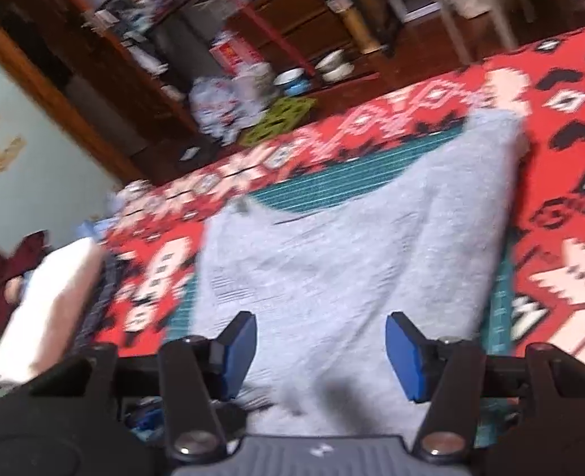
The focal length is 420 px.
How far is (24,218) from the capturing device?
1595 millimetres

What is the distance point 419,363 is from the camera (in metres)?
0.096

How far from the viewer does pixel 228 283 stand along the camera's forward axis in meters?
0.313

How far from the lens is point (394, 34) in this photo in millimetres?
1645

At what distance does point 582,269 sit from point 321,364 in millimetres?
148

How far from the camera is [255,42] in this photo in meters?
1.862

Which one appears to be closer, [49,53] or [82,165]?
[82,165]

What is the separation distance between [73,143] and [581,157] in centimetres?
207.4

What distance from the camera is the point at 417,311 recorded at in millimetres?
201

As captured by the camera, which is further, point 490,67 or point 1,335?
point 1,335

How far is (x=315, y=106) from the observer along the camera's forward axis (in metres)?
1.713

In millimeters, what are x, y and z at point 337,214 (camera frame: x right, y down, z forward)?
(32, -17, 303)

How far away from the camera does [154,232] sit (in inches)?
21.57

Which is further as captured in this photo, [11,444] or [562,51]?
[562,51]

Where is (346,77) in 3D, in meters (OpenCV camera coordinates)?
(0.227, -0.693, 1.712)

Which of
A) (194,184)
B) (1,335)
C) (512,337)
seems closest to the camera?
(512,337)

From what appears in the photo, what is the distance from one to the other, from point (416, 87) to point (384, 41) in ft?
4.570

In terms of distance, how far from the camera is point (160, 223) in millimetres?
557

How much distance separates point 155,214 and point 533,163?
502 mm

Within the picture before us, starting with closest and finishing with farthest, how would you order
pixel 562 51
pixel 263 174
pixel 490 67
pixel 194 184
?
1. pixel 562 51
2. pixel 490 67
3. pixel 263 174
4. pixel 194 184

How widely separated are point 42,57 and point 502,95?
10.317 feet

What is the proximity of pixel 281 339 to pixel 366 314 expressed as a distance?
2.26 inches

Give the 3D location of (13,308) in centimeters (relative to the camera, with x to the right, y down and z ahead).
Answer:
(-91.9, 24.0, 114.4)
